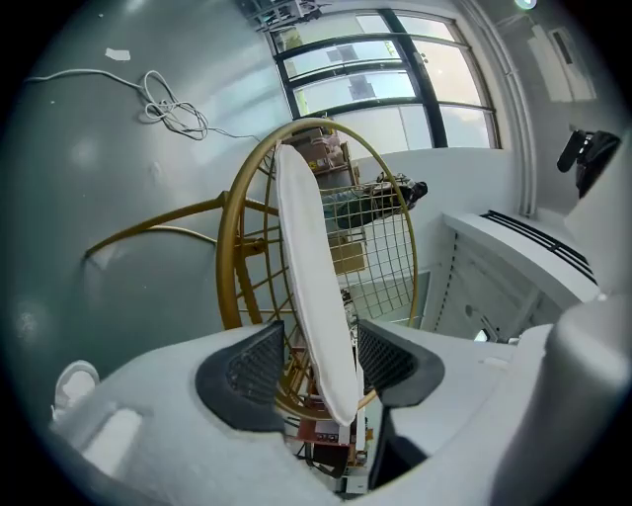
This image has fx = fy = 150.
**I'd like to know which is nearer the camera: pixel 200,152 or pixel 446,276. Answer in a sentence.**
Between pixel 446,276 and pixel 200,152, the nearer to the camera turns out to be pixel 200,152.

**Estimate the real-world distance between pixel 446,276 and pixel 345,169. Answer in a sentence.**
The real-world distance between pixel 446,276 and pixel 345,169 is approximately 3.13 m.

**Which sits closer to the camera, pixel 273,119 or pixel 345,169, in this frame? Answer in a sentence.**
From the camera's viewpoint, the closer of pixel 273,119 and pixel 345,169 is pixel 273,119.

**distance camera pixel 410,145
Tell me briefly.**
The depth at pixel 410,145 is 2.07 m.

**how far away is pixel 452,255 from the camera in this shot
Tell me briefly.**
The picture puts pixel 452,255 at a depth of 2.49 m.

